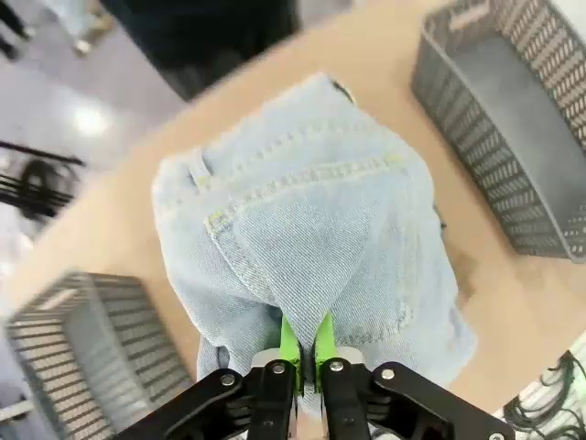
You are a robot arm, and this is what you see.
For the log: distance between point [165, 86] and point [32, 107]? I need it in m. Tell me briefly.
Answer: Estimated: 1.06 metres.
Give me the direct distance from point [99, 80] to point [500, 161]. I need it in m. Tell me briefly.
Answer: Just about 1.89 metres.
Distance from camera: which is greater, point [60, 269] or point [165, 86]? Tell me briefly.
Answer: Probably point [165, 86].
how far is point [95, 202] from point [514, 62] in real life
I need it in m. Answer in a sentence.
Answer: That's roughly 0.67 metres.
